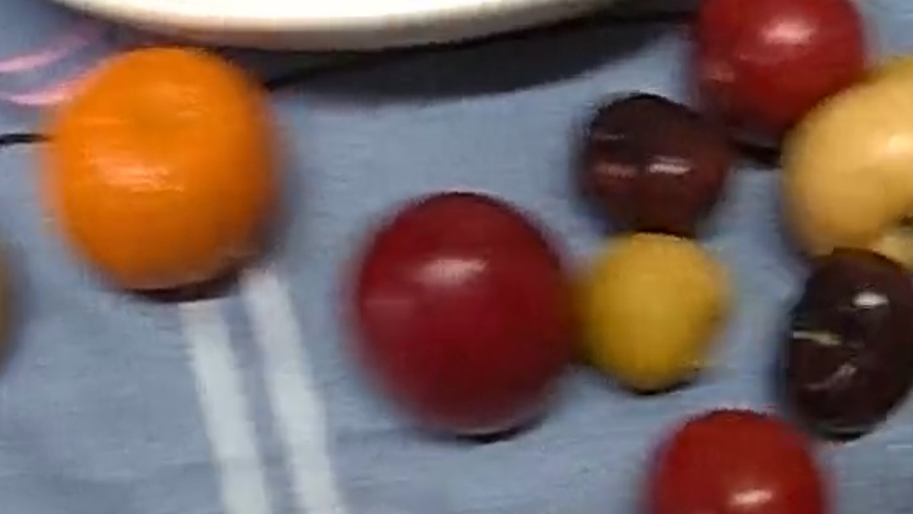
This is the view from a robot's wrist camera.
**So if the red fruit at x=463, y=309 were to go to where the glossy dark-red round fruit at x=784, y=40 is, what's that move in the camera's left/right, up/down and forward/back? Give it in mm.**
right: 59 mm, then up: 53 mm, then forward: 32 mm

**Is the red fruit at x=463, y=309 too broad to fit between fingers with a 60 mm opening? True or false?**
false

